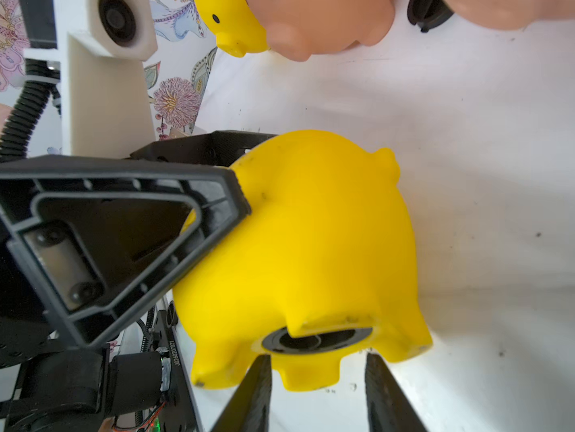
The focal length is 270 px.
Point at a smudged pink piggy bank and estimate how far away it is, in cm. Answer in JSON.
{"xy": [312, 19], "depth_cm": 15.7}
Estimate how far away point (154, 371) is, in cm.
33.5
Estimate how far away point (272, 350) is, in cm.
10.8
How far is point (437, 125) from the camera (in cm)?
14.7
